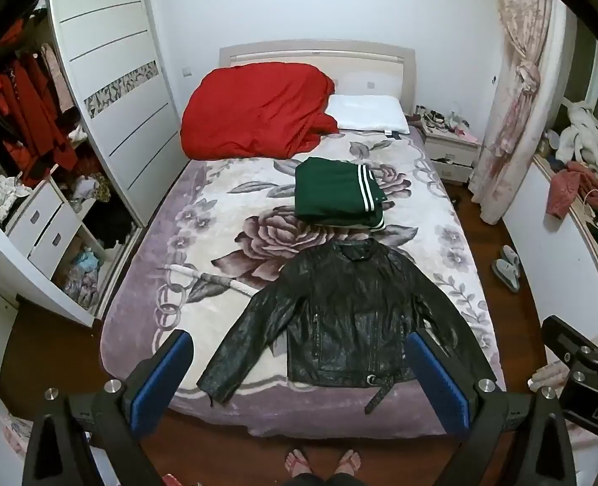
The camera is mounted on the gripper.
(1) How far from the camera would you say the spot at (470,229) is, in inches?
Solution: Estimated at 61 in.
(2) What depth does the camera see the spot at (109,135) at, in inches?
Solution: It's 47 in away.
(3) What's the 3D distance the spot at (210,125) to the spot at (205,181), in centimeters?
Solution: That's roughly 36 cm.
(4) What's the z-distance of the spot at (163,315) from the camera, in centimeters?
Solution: 82 cm from the camera.
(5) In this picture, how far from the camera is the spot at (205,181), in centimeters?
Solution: That's 126 cm.
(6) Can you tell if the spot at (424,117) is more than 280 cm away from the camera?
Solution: No.
